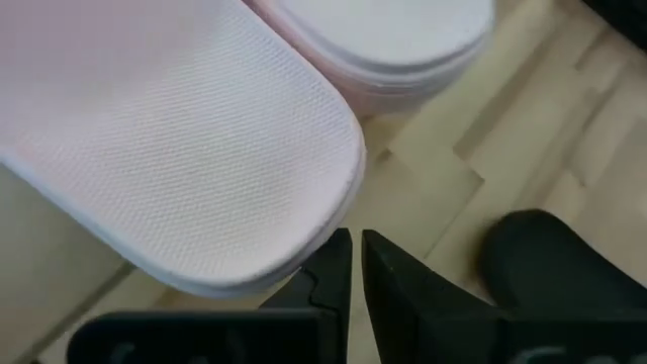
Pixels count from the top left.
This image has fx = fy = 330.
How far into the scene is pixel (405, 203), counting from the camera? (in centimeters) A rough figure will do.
30
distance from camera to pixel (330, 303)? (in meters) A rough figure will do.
0.06
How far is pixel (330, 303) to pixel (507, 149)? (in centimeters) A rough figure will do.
34
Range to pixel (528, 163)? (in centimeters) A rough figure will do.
33
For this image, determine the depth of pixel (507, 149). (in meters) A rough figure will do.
0.34
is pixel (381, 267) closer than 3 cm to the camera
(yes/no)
No
